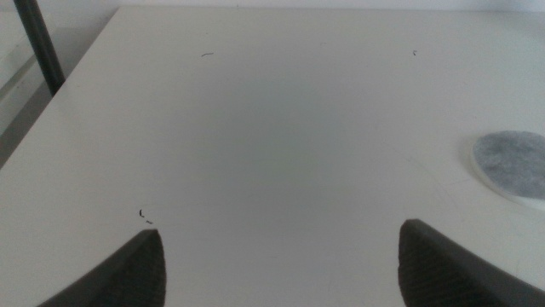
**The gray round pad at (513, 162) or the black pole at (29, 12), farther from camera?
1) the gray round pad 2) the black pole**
2)

